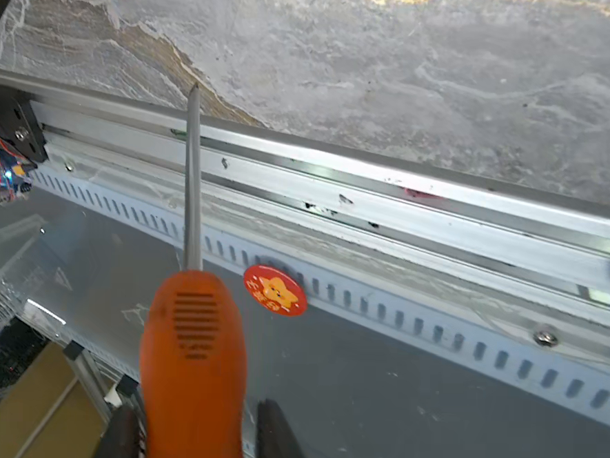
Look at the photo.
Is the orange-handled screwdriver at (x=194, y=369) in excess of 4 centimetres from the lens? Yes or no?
Yes
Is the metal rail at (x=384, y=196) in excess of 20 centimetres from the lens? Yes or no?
Yes
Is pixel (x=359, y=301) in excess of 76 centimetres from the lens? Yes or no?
No
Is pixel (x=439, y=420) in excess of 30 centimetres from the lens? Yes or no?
Yes
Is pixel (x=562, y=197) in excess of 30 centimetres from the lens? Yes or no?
No
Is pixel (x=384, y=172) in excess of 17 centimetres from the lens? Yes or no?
Yes
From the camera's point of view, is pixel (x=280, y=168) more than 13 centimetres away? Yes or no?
Yes
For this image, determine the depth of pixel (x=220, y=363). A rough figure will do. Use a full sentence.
Along the camera's viewing axis, pixel (x=220, y=363) is 8 centimetres out.
